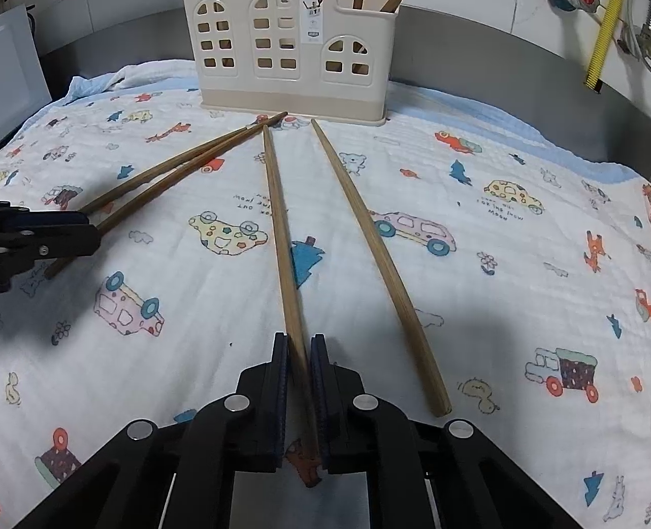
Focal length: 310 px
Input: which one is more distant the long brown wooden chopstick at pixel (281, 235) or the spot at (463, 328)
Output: the long brown wooden chopstick at pixel (281, 235)
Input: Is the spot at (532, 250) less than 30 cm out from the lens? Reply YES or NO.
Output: YES
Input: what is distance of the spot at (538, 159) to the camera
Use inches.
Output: 10.2 in
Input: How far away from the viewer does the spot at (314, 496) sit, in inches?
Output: 3.6 in
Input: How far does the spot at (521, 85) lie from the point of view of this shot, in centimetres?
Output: 27.5 cm
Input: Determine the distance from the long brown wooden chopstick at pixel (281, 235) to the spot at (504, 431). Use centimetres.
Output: 14.7 cm
